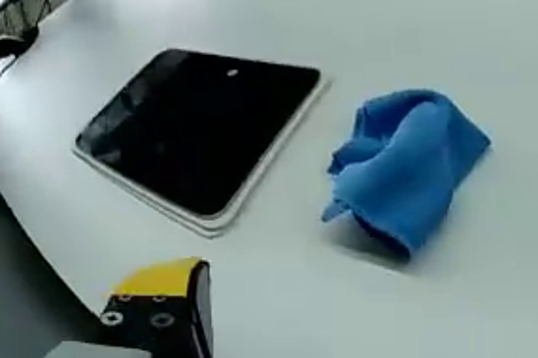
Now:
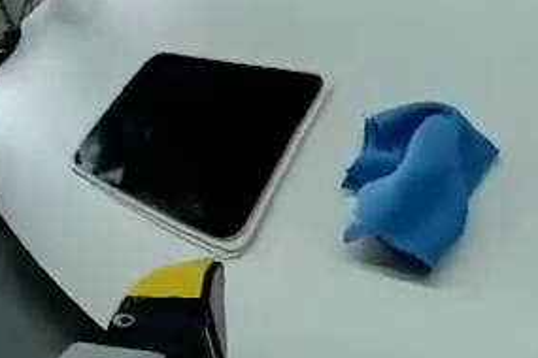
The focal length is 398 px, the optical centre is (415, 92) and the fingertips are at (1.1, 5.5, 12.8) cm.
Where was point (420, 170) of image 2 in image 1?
[404, 152]
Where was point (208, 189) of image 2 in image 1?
[197, 172]
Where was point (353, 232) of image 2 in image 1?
[332, 211]
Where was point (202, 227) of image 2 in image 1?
[187, 205]
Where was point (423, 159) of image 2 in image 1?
[408, 142]
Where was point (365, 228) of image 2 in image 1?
[343, 206]
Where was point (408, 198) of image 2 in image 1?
[389, 178]
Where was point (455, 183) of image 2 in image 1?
[441, 169]
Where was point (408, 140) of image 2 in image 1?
[396, 126]
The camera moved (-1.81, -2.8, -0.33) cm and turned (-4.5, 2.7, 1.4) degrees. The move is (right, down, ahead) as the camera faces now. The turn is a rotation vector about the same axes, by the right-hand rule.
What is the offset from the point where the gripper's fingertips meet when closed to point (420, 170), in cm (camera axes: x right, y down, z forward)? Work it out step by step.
Same point in image 1: (404, 152)
Lens distortion: small
Corrected for the turn = (404, 152) rotated by (4.5, -2.7, -1.4) degrees = (386, 121)
Shift in y = 121 − 170 = -49 px
Pixels from centre = 121 − 92 = 29 px
Depth = (focal length × move down − pixels from centre × move ahead) / shift = (398 × (-2.8) − 29 × (-0.33)) / (-49) = (-1114.4 − (-9.57)) / (-49) = -1104.83 / (-49) = 22.5 cm
Right of the camera = (x − centre x) × depth / focal length = (420 − 415) × 22.5 / 398 = 0.3 cm
Down from the camera = (y − centre y) × depth / focal length = (170 − 92) × 22.5 / 398 = 4.4 cm
From the fingertips = (right, down, depth) − fingertips = (0.3, 4.4, 22.5) − (1.1, 5.5, 12.8) = (-0.8, -1.1, 9.7) cm
Between the fingers? no
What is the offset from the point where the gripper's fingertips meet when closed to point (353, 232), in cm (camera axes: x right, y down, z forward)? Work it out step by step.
Same point in image 1: (332, 211)
Lens distortion: small
Corrected for the turn = (332, 211) rotated by (4.5, -2.7, -1.4) degrees = (317, 181)
Shift in y = 181 − 232 = -51 px
Pixels from centre = 181 − 92 = 89 px
Depth = (focal length × move down − pixels from centre × move ahead) / shift = (398 × (-2.8) − 89 × (-0.33)) / (-51) = (-1114.4 − (-29.37)) / (-51) = -1085.03 / (-51) = 21.3 cm
Right of the camera ≈ -3.5 cm
Down from the camera ≈ 7.9 cm
From the fingertips = (right, down, depth) − fingertips = (-3.5, 7.9, 21.3) − (1.1, 5.5, 12.8) = (-4.6, 2.4, 8.5) cm
Between the fingers? no
